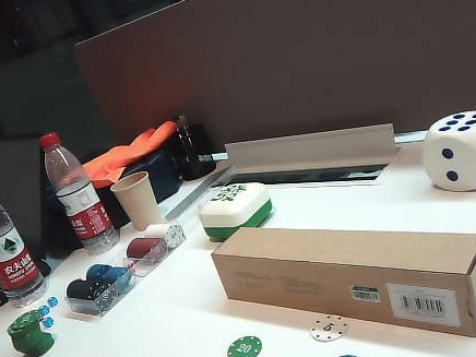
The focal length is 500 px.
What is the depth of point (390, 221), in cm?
65.0
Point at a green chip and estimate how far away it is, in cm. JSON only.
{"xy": [245, 348], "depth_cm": 52.5}
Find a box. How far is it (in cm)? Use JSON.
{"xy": [428, 281], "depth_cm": 43.4}
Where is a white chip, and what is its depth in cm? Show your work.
Location: (326, 329)
Edge pixels: (309, 328), (347, 328)
Size in pixels = 347 - 309 = 38 px
True size: about 3.9 cm
Distance from the camera = focal length * true size / size in pixels = 500 * 3.9 / 38 = 51.3 cm
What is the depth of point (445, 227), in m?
0.59
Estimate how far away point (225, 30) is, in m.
0.92
